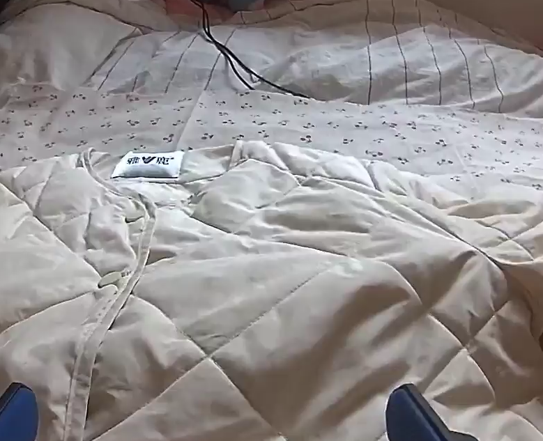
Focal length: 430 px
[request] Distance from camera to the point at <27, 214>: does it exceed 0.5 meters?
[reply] No
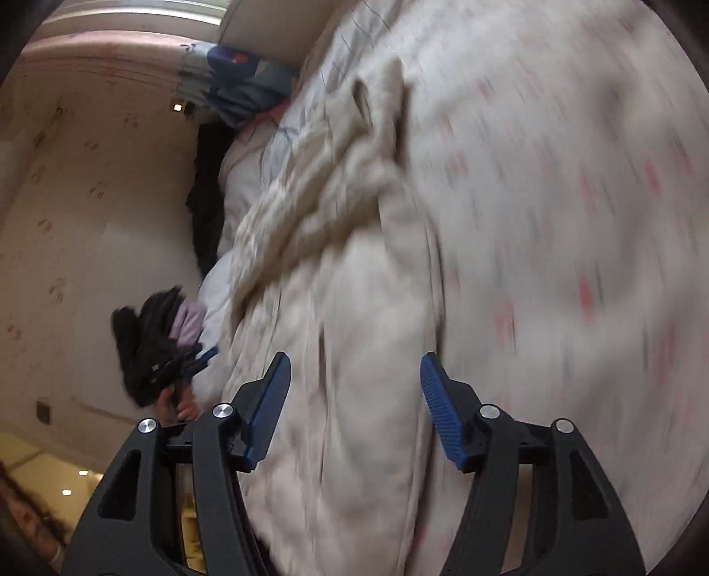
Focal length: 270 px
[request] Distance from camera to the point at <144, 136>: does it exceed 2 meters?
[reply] No
